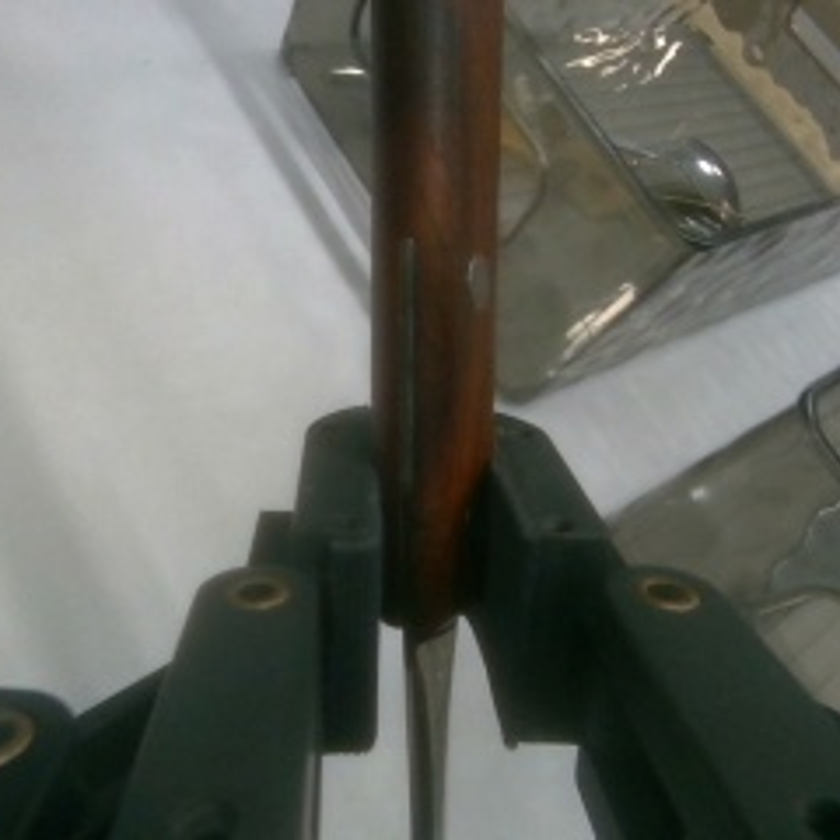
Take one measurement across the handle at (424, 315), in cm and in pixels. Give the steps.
Actual size ~ 1.3 cm
Endpoints: (372, 315), (495, 315)
Size in pixels = 495 - 372 = 123 px
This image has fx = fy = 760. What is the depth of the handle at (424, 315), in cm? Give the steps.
Distance = focal length * actual size / size in pixels = 760 * 1.3 / 123 = 8.0 cm
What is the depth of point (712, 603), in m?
0.07
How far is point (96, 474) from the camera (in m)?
0.17
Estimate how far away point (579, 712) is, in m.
0.07
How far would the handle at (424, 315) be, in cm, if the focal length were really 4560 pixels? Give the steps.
Distance = focal length * actual size / size in pixels = 4560 * 1.3 / 123 = 48.2 cm
